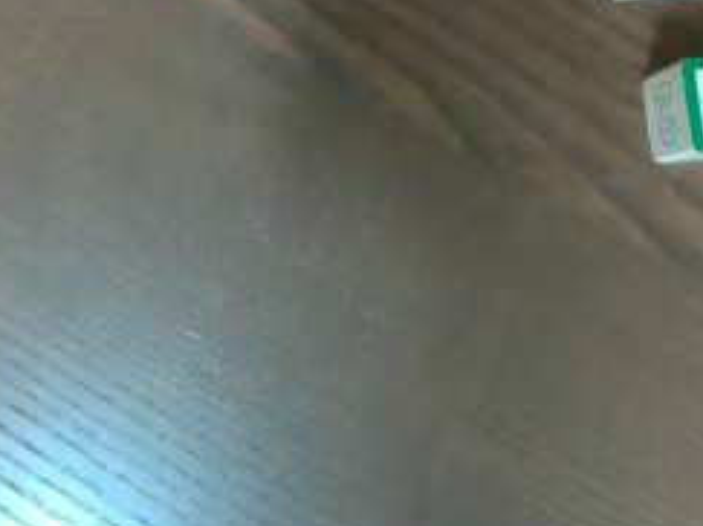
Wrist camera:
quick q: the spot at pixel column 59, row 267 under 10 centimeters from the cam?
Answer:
no
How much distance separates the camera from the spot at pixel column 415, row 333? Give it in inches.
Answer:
12 inches
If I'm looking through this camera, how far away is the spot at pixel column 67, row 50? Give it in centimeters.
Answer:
30 centimeters
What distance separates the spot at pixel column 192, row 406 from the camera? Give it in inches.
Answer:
12 inches
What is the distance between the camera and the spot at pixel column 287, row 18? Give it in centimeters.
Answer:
31 centimeters
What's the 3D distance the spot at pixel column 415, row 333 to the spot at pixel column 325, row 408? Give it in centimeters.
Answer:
4 centimeters
